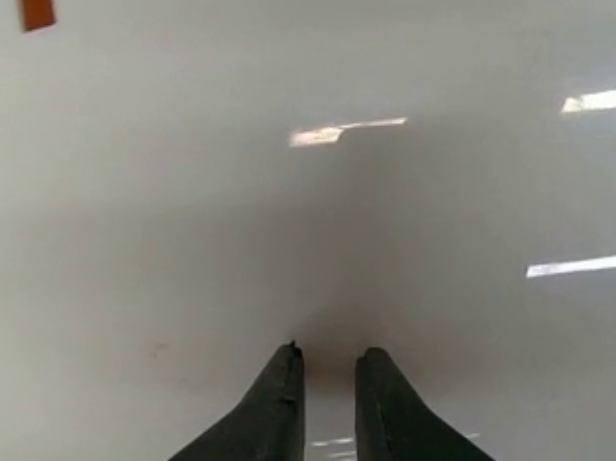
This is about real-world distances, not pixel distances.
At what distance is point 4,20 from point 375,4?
2.60 inches

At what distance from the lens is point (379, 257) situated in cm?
13.8

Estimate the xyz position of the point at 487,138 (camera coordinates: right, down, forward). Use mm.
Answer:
(31, -16, 131)

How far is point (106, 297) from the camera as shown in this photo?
148 millimetres

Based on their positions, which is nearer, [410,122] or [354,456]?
[410,122]

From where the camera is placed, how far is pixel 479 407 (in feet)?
0.473

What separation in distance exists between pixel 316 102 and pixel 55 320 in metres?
0.066

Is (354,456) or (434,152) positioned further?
(354,456)

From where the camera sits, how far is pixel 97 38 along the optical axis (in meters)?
0.137

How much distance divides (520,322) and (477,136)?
35mm

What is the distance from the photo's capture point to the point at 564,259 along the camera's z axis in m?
0.133

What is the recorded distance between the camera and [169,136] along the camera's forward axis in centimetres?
13.7

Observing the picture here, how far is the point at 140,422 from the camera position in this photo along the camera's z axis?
15.7cm

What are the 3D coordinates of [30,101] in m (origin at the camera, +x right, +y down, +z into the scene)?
(-0.049, -0.023, 0.141)

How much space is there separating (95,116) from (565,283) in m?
0.088

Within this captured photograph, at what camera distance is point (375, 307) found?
14.1cm

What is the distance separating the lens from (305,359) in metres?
0.147

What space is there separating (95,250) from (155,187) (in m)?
0.017

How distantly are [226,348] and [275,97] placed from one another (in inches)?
1.92

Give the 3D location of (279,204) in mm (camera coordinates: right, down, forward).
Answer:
(-5, -4, 138)

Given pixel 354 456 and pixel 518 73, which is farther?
pixel 354 456
